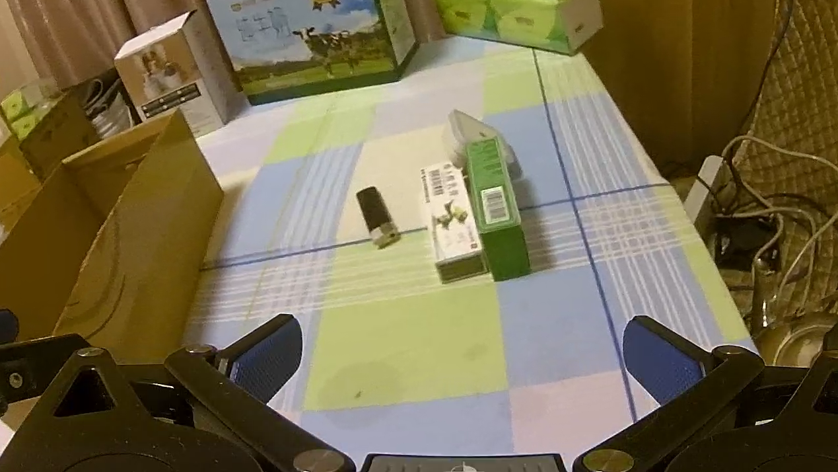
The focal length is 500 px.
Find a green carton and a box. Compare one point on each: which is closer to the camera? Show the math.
Green carton: at (491, 192), depth ~ 38.1 cm
Box: at (172, 67), depth ~ 65.6 cm
Depths: 38.1 < 65.6
Closer to the camera: green carton
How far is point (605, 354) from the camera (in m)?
0.310
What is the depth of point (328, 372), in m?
0.348
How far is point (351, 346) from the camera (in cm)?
36.3
